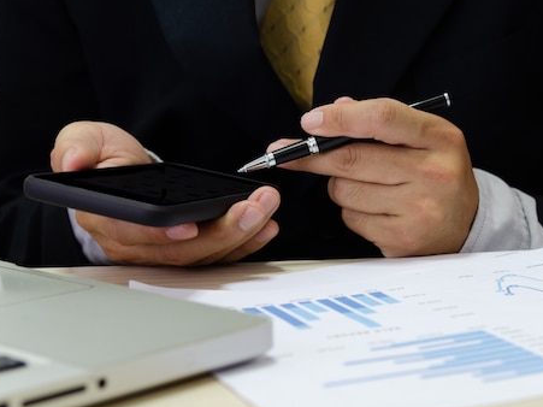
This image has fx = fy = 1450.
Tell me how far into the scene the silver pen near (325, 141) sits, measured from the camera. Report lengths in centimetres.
87.5
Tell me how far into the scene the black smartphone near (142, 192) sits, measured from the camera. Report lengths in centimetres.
82.6
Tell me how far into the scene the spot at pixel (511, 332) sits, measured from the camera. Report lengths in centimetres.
70.3
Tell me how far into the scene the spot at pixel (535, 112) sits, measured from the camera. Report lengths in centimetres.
114.9
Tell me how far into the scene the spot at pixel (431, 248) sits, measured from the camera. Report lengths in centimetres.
91.2
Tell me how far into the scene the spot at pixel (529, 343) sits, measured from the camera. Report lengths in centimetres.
68.9
